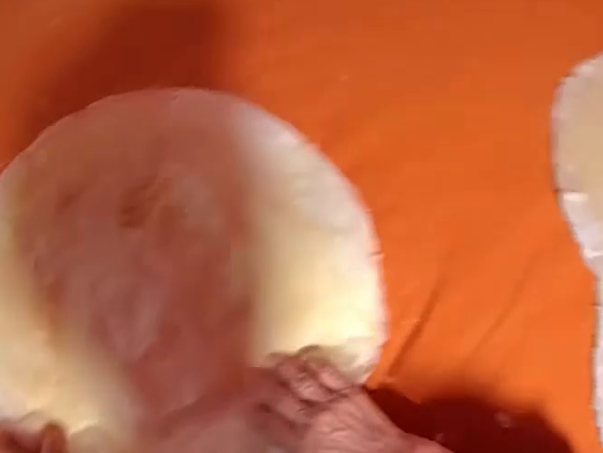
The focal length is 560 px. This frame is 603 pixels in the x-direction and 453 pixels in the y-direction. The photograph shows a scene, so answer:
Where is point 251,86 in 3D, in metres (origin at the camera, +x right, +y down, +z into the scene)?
(-0.057, -0.158, 0.621)

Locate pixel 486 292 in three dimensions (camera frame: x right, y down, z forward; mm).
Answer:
(175, 61, 506)

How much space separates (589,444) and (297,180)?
36.6 centimetres

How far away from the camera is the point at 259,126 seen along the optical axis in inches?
20.40

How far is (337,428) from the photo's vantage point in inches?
14.98

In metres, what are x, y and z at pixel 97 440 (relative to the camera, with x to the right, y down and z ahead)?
(-0.170, 0.176, 0.419)

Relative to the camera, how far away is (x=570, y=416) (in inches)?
17.86

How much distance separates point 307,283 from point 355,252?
0.158ft

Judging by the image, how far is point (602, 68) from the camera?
61.2 cm

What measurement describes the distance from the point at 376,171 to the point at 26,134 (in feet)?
1.267

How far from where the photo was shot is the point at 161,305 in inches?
18.35

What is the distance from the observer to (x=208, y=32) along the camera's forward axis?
64.8cm

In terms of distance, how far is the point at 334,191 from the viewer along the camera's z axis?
1.583ft

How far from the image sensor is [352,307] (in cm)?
46.8

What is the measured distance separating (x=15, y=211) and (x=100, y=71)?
210 mm

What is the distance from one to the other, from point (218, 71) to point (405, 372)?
0.391 meters

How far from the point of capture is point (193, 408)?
436 millimetres

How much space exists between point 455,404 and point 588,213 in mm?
248
